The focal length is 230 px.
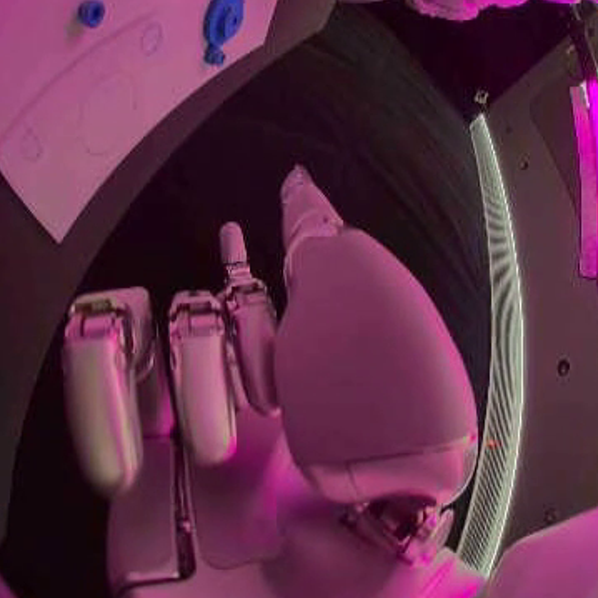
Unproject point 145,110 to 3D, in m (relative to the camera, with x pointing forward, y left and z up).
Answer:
(0.164, 0.159, 0.151)

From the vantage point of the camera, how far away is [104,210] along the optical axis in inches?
7.52

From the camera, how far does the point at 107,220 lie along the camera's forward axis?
20.6 centimetres

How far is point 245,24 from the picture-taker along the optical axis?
8.33 inches

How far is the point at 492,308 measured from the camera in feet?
3.798

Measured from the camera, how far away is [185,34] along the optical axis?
14.1 centimetres

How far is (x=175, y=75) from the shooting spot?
17.1 cm

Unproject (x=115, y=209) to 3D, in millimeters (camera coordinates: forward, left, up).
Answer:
(213, 228, 83)

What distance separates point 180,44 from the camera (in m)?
0.145

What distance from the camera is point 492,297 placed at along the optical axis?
118.1 cm

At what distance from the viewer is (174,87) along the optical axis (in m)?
0.182
